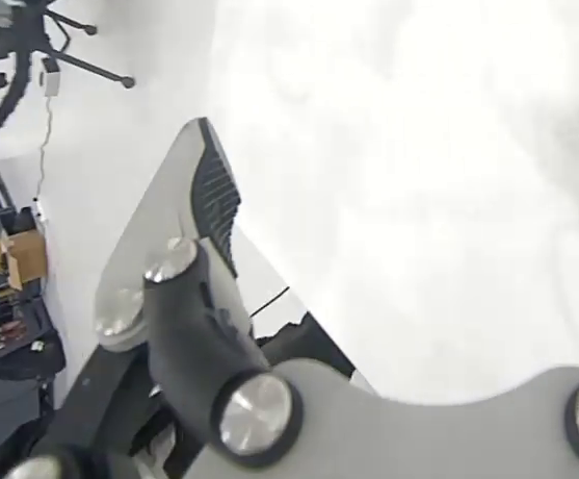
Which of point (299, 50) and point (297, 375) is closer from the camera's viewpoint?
point (297, 375)

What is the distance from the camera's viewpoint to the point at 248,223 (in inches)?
18.67

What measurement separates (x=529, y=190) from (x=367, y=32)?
0.143m

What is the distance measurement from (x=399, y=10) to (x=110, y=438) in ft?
0.787

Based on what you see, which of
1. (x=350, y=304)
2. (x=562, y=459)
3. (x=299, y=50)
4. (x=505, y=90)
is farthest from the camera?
(x=350, y=304)

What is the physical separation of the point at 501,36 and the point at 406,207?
0.431 feet

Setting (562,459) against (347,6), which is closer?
(562,459)

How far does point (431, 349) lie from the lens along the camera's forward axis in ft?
1.090

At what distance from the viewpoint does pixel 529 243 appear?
23.8 cm

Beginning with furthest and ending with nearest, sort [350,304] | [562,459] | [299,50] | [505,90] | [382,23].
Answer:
[350,304] → [299,50] → [382,23] → [505,90] → [562,459]

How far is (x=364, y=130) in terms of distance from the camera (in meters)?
0.312

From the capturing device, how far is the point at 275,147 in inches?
15.87

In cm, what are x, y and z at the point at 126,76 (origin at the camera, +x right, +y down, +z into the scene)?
(-83.2, -85.8, 263.3)

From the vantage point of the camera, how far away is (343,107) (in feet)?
1.051

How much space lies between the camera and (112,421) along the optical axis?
9.4cm

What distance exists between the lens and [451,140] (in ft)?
0.839

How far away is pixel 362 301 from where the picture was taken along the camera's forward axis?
377 mm

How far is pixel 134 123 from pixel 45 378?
118.07 inches

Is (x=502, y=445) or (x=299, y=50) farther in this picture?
(x=299, y=50)

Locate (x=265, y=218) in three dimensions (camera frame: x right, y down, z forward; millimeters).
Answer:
(-18, -21, 448)

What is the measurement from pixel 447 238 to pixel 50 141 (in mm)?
4171

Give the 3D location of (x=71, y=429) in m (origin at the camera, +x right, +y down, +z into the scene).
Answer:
(-0.029, 0.025, 0.094)

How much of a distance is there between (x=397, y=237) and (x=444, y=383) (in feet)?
0.325
